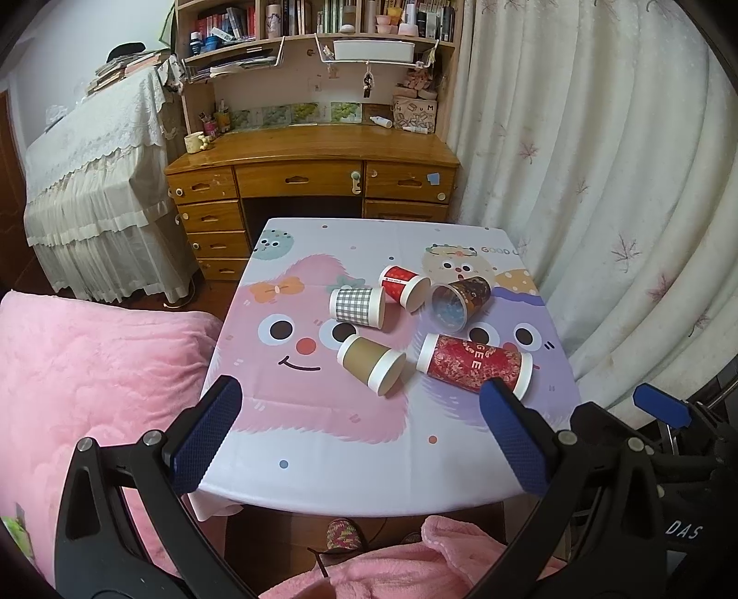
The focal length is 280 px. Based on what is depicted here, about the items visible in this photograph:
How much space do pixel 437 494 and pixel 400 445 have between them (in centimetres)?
10.6

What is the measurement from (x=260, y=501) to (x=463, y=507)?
0.317 m

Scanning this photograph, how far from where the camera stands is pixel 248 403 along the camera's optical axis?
1.451ft

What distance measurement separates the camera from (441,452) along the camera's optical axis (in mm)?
410

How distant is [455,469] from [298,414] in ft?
0.920

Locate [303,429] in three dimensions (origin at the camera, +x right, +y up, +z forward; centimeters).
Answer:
(-9.9, -22.1, 42.7)

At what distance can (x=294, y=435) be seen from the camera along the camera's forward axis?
1.365 feet

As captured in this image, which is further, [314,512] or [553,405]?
[553,405]

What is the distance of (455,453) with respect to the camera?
1.335ft

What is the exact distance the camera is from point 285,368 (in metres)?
0.501

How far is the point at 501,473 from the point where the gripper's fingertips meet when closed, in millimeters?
426

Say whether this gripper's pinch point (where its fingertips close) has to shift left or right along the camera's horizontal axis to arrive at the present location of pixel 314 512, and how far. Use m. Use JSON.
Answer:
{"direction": "left", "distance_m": 0.072}

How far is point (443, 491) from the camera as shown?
36.2cm

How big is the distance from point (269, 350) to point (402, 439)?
298 mm

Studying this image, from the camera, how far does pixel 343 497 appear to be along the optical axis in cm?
34.9

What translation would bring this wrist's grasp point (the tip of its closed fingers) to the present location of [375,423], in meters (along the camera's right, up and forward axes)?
(0.020, -0.177, 0.309)

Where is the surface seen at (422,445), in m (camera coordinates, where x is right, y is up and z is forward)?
(0.097, -0.248, 0.418)

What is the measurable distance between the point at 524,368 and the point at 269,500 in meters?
0.471

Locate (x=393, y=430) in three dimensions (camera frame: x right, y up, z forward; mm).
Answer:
(49, -224, 433)

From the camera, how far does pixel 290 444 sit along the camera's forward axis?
0.404 meters

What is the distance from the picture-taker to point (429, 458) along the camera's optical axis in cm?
40.3

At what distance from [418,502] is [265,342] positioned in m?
0.407
